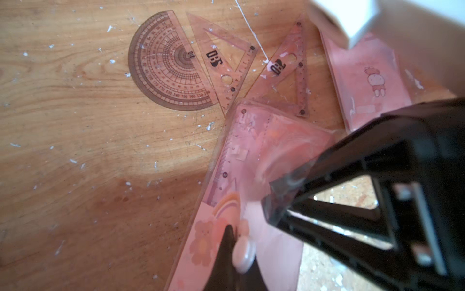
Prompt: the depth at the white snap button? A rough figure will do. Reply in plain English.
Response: 7 cm from the camera.

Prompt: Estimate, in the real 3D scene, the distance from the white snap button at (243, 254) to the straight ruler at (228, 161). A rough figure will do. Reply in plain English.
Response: That's roughly 7 cm.

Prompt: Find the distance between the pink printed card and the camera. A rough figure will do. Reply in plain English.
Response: The depth is 17 cm.

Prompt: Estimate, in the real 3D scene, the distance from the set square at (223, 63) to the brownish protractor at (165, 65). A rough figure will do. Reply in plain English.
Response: It's about 5 cm.

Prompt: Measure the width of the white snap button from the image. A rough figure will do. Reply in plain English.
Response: Looks like 1 cm.

